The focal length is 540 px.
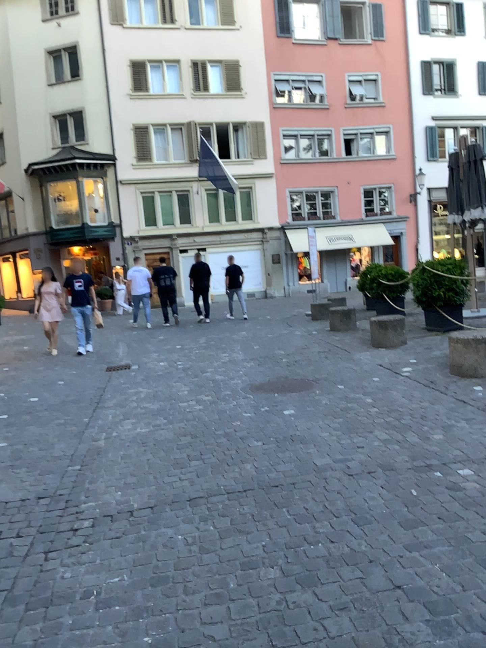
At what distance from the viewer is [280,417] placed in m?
4.49

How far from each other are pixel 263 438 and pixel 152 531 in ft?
4.71

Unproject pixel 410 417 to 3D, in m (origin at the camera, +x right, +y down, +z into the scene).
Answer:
(1.30, 0.78, 4.17)

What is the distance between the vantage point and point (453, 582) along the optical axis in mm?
2082

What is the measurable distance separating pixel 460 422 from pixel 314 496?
1.61 m

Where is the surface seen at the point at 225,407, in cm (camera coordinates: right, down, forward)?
(-15, 83, 498)

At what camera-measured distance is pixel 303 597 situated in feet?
6.76

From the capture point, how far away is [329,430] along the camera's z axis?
4.04 metres

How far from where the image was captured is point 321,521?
2641mm

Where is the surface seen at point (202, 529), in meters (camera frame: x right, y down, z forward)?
(-0.20, 1.05, 2.69)

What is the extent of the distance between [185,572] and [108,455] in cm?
181

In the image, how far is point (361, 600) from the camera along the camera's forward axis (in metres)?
2.01

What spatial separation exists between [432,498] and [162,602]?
1470 mm

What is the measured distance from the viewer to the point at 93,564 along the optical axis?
2.47 metres

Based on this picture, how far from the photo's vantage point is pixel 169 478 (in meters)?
3.41

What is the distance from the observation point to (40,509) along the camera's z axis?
316 centimetres
